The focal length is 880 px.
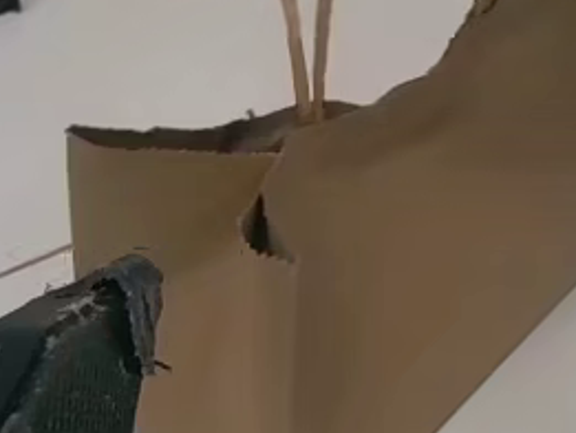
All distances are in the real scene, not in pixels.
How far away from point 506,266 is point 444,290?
3.5cm

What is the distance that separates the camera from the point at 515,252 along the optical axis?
10.90 inches

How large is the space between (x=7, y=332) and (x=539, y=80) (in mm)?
200

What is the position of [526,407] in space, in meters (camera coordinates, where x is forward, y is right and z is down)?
(0.288, 0.080, 0.064)

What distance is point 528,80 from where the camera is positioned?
0.799 feet

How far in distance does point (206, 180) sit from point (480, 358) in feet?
0.464

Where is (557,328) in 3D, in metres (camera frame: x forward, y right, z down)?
(0.312, 0.098, 0.041)

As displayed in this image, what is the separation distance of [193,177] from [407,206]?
0.060 meters

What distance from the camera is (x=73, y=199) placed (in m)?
0.217

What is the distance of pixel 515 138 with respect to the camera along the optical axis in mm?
249

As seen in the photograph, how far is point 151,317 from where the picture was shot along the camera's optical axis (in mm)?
106

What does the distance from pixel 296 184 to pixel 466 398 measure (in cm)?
13.9

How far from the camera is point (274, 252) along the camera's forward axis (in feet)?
0.630

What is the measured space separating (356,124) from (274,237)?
0.103ft

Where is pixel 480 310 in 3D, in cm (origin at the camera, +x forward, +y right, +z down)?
(27.5, 6.1, 3.0)

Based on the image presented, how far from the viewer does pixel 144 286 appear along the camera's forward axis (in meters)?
0.104

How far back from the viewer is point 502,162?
0.249m

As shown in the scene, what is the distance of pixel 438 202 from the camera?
9.12 inches
